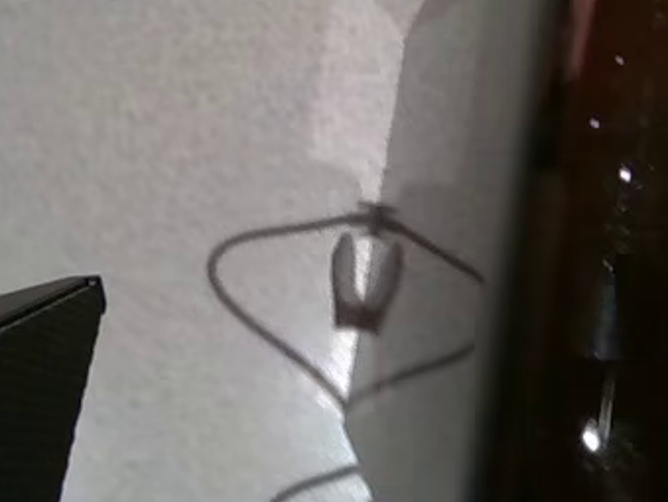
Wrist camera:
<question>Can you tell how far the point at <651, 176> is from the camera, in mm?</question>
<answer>Roughly 165 mm.</answer>
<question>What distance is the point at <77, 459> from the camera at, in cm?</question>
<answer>That's 56.1 cm.</answer>
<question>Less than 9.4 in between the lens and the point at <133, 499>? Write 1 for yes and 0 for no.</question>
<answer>0</answer>
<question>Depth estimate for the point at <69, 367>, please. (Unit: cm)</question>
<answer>I'd estimate 10.4 cm.</answer>
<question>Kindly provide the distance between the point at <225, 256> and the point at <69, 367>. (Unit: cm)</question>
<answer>Estimated: 46.0 cm.</answer>
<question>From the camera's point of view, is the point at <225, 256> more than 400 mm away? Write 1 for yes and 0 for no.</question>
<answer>1</answer>
